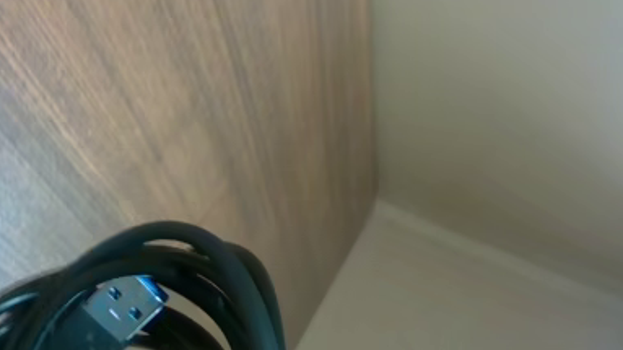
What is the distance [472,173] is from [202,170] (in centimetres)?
47.9

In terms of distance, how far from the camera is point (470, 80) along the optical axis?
25.46 inches

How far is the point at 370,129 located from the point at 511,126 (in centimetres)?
19.4

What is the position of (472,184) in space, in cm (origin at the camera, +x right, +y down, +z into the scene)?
(23.8, 1.6, 80.4)

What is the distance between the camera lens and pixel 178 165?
0.40 meters

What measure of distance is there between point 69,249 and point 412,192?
25.78 inches

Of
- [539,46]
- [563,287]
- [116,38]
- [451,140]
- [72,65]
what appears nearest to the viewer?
[72,65]

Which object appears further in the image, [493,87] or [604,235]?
[604,235]

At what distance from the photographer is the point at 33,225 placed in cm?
29.4

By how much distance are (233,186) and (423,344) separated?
502mm

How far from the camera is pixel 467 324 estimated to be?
0.85 meters

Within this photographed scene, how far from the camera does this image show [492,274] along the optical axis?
889 millimetres

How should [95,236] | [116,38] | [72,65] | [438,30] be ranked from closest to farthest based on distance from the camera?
[72,65] → [116,38] → [95,236] → [438,30]

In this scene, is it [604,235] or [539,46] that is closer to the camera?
[539,46]

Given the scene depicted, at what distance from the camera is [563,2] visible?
52.0cm

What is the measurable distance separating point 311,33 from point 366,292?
50.9 cm

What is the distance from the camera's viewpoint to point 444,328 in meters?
0.85

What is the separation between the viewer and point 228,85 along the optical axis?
0.42 m

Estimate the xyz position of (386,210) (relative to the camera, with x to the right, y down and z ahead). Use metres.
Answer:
(0.133, 0.065, 0.958)

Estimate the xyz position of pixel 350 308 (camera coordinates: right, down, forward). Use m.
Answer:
(0.064, 0.224, 0.877)

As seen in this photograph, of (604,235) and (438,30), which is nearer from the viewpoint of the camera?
(438,30)

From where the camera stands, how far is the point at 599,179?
2.220 ft

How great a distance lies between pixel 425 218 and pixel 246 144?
0.53 meters
